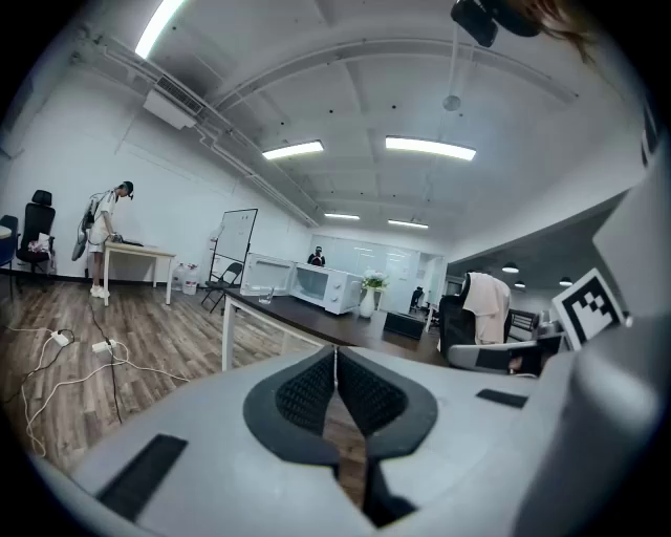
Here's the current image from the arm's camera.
Work out how far the point at (409, 278) is from the point at (367, 341). Use centimeters. Roughly is fine. Answer: 523
From this vantage point, how far off is the point at (229, 222) (centimeters)? Roughly is fine. Answer: 274
Work out how far the point at (367, 341) is from the camera's viewpoint. Use centimeters. Roughly is fine. Answer: 61
